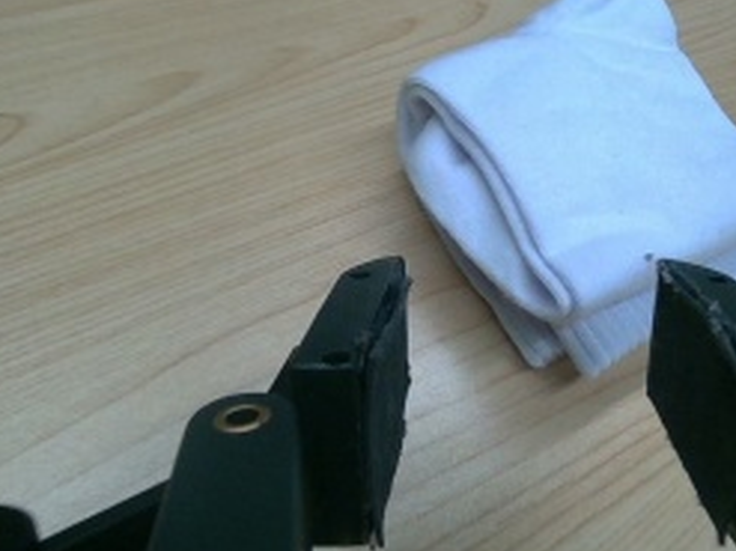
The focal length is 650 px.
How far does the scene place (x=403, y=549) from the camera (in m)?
0.13

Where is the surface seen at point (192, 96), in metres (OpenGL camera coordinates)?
(-0.054, 0.056, -0.212)

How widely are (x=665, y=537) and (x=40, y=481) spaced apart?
131 mm

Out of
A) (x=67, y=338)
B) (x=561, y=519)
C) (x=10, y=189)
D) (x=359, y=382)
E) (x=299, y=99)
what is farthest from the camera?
(x=299, y=99)

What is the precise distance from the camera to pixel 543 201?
5.66 inches

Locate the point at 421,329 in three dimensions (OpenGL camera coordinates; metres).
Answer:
(0.014, -0.014, -0.164)

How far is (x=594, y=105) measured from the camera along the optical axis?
159 mm

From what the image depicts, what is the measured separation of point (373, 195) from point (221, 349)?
6.3cm

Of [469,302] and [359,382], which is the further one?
[469,302]

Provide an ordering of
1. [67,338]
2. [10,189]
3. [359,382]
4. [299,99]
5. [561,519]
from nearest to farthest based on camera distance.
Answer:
[359,382] → [561,519] → [67,338] → [10,189] → [299,99]

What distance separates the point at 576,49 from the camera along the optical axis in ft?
0.57

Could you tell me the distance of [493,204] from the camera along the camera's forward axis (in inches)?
5.95

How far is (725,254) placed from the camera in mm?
157

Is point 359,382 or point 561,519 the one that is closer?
point 359,382

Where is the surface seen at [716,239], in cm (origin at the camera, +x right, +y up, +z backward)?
(8.5, 0.9, -14.7)

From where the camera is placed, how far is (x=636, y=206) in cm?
14.5

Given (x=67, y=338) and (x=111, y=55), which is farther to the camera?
(x=111, y=55)

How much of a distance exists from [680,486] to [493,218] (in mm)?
76

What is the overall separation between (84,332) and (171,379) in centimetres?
2.4

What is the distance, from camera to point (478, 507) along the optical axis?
0.451 ft

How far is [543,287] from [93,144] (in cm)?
13.5

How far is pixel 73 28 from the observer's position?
0.23m

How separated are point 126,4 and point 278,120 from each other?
7.9 centimetres
